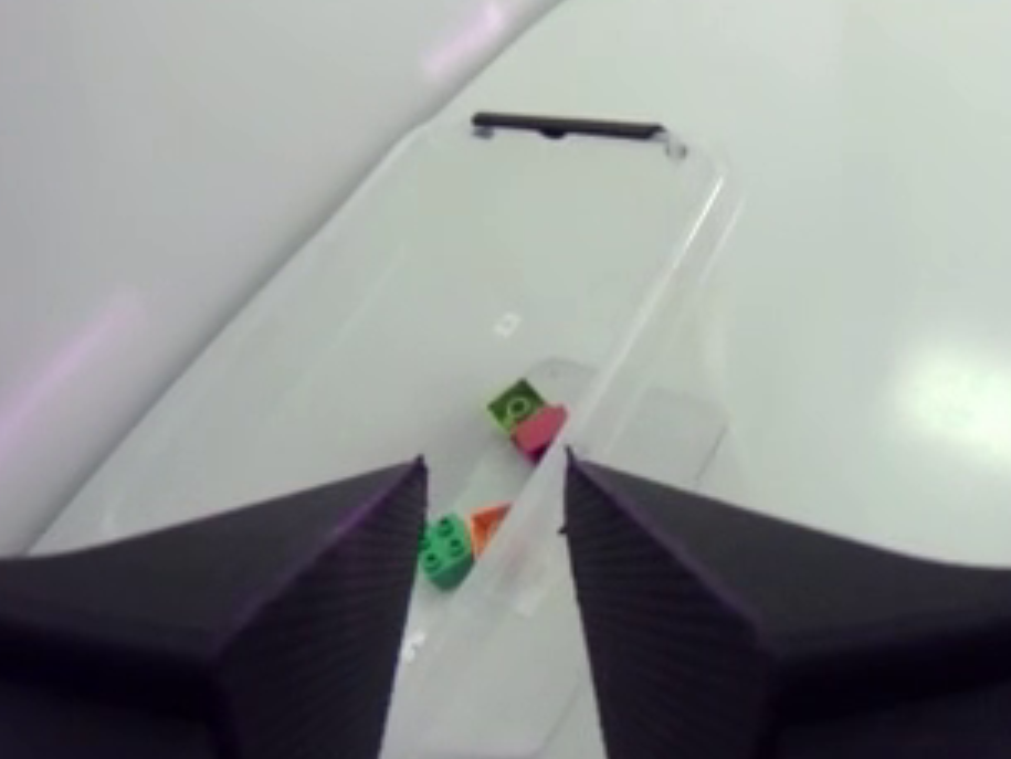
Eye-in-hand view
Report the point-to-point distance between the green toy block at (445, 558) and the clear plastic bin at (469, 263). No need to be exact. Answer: Around 171 mm.
